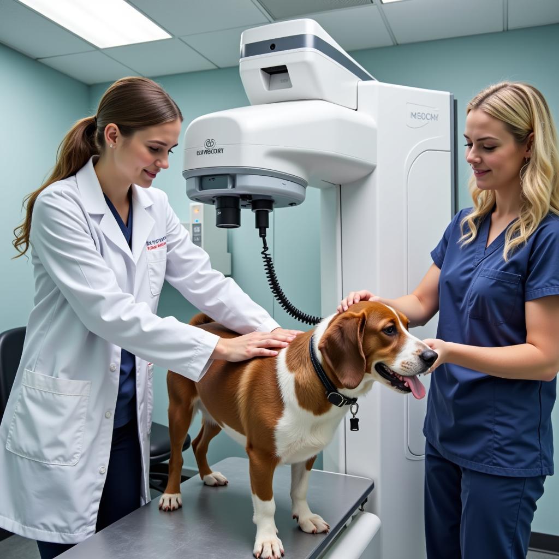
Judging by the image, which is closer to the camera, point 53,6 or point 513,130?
point 513,130

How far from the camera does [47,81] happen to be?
296 centimetres

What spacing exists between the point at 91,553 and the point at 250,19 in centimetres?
218

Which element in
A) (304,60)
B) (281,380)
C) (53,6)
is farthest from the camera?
(53,6)

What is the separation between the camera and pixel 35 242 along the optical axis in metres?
1.12

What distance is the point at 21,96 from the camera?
9.16 ft

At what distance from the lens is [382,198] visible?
141 centimetres

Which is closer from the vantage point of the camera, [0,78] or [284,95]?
[284,95]

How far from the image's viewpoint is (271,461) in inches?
41.7

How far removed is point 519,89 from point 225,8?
153 centimetres

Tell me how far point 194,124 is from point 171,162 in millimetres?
1949

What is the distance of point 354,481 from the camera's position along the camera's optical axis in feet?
4.50

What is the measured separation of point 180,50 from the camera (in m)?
2.73

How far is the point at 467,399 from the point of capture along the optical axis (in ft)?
3.92

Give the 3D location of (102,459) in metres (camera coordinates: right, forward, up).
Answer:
(-0.39, 1.17, -0.40)

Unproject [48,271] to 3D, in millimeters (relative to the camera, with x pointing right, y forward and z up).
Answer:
(-486, 1111, 17)

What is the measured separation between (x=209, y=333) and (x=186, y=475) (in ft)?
7.16

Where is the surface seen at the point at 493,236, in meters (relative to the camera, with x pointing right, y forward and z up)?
(0.50, 1.24, 0.10)

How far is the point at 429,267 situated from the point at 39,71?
98.3 inches

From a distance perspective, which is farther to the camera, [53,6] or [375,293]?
[53,6]

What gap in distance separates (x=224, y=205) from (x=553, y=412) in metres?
2.01

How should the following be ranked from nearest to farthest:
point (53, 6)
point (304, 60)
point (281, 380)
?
point (281, 380), point (304, 60), point (53, 6)

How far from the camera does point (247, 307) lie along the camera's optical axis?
1.36 metres
